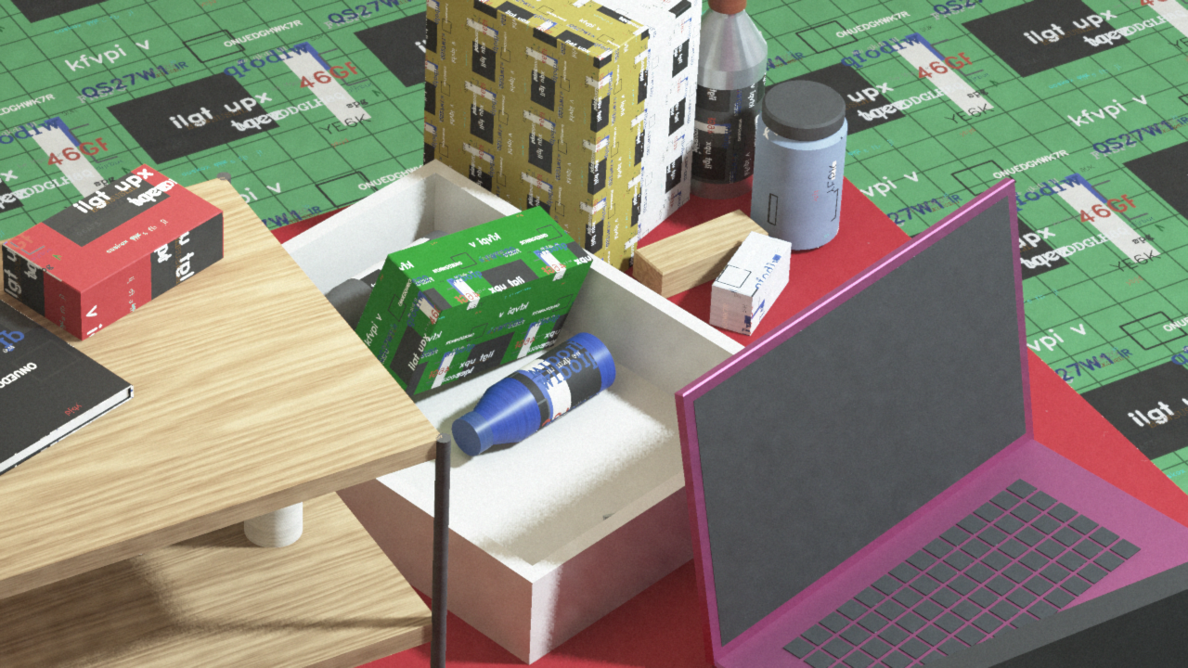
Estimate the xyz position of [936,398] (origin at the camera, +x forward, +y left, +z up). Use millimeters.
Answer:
(3393, -244, -46)

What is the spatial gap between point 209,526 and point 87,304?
0.643 ft

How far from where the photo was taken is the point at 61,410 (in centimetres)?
297.2

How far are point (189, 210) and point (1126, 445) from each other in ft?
2.609

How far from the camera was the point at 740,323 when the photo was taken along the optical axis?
3597 mm

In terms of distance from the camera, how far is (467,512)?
134.61 inches

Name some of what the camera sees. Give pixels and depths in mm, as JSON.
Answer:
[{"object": "laptop", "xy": [897, 471], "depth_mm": 3382}]

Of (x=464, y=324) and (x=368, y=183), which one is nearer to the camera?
(x=464, y=324)

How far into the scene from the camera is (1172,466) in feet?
16.409

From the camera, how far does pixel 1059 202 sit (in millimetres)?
5368

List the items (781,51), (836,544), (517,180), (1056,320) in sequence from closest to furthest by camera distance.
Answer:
(836,544) → (517,180) → (1056,320) → (781,51)

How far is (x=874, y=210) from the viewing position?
3736 mm

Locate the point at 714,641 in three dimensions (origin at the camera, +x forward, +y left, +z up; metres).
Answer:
(3.280, -0.083, -0.212)

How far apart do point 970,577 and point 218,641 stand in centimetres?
60.0

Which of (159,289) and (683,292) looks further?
(683,292)

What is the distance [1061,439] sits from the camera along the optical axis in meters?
3.517

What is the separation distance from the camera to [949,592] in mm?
3354

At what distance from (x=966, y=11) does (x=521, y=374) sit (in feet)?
7.504
